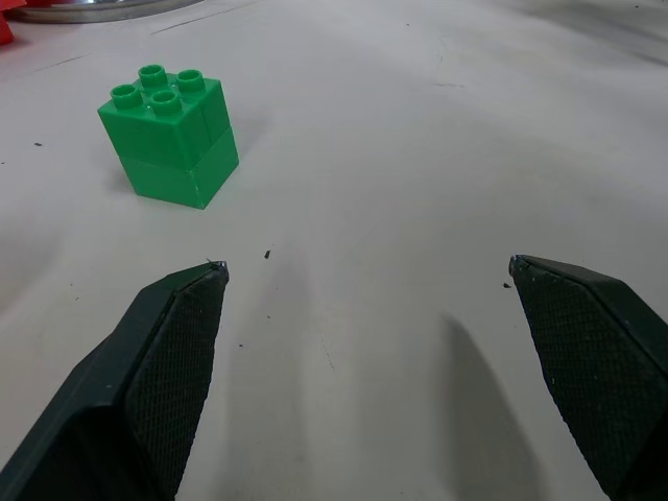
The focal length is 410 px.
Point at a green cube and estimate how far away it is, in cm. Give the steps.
Pixel: (165, 120)
Edges: (144, 67), (207, 201)
Span in the image = sqrt((207 - 144)^2 + (201 - 67)^2) = 148 px
Real span: about 5.5 cm
Distance from the camera = focal length * real span / span in the image = 410 * 5.5 / 148 = 15.2 cm
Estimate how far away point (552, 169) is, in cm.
17.3
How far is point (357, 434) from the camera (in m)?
0.103
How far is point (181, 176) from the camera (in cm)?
15.5
